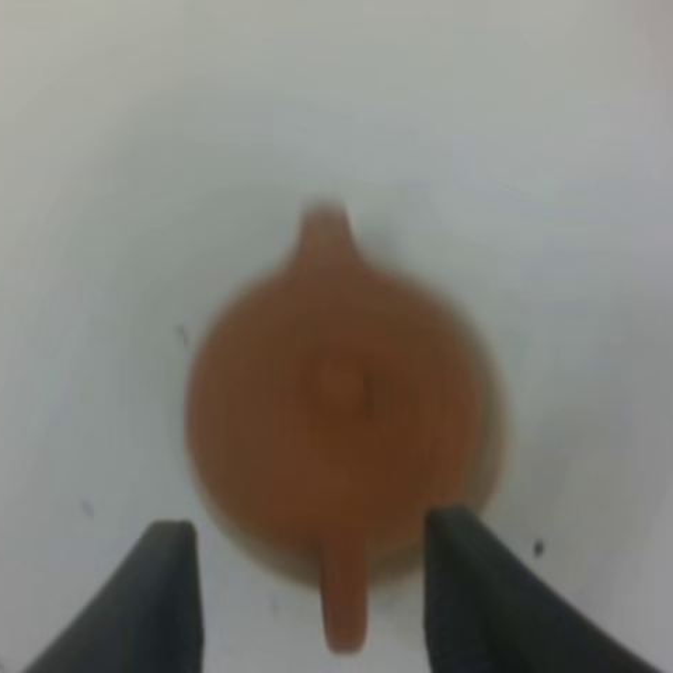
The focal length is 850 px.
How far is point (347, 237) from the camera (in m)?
0.295
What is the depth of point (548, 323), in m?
0.286
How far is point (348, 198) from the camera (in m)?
0.299
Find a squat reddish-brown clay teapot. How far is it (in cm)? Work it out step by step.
Location: (334, 424)
Opposite edges: (249, 532), (438, 301)
Size in pixels = √((438 - 249)² + (532 - 301)²) = 298 px
True size ≈ 9.8 cm
Depth = focal length · true size / size in pixels = 850 · 9.8 / 298 = 28.0 cm
